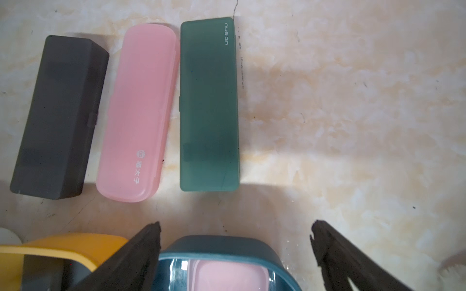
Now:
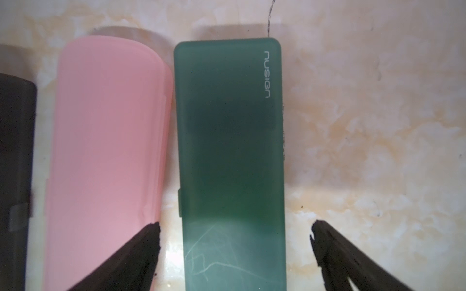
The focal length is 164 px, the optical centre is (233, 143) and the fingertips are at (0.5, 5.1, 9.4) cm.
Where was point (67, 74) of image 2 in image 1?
[127, 43]
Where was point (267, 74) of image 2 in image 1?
[226, 34]
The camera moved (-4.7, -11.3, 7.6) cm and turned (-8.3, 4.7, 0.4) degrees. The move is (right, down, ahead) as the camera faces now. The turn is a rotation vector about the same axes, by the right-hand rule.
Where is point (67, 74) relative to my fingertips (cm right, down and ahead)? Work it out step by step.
In image 1: (127, 43)
Lens distortion: small, but non-square pixels can throw off triangulation
Estimated depth ≈ 11.6 cm
Right of the camera ≈ -11.9 cm
Down from the camera ≈ -4.6 cm
Offset = (right, down, depth) - fingertips = (-11.9, -4.6, 11.6) - (0.5, 5.1, 9.4) = (-12.4, -9.7, 2.2) cm
Between the fingers? no
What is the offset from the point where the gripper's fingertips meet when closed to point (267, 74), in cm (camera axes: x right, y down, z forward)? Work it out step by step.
In image 1: (226, 34)
Lens distortion: small, but non-square pixels can throw off triangulation
Estimated depth ≈ 10.5 cm
Right of the camera ≈ 2.2 cm
Down from the camera ≈ -4.1 cm
Offset = (right, down, depth) - fingertips = (2.2, -4.1, 10.5) - (0.5, 5.1, 9.4) = (1.7, -9.2, 1.1) cm
Between the fingers? no
